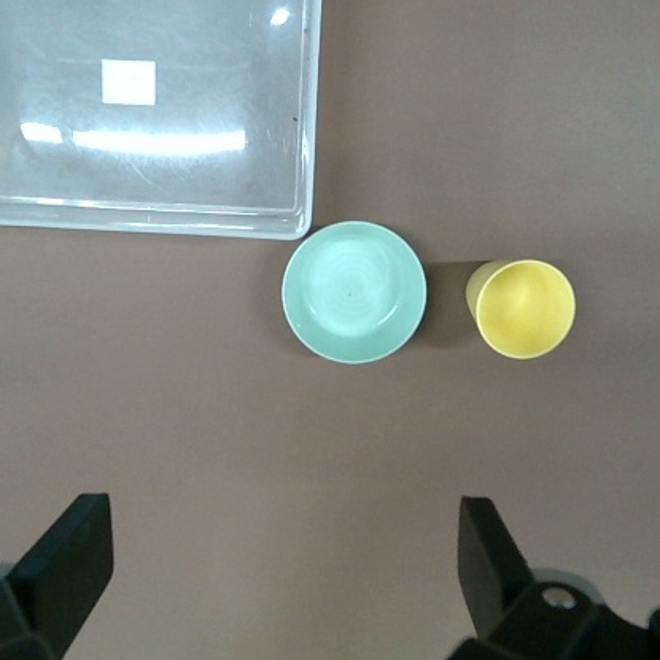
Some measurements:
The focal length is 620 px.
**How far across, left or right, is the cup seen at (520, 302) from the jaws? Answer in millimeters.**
186 to the right

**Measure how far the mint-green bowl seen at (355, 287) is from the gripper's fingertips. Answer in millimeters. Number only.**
401

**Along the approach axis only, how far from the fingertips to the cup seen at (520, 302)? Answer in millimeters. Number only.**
389

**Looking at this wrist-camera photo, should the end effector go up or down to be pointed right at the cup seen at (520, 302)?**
up

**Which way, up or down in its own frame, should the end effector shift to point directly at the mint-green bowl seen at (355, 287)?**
up

